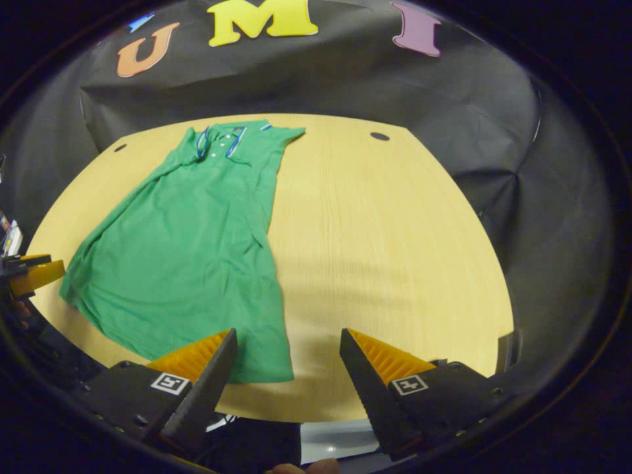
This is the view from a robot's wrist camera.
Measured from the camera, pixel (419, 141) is 527mm away.
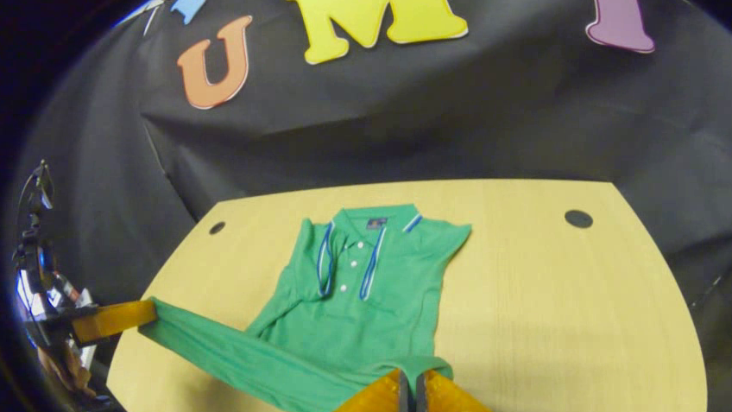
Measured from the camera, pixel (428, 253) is 401mm away.
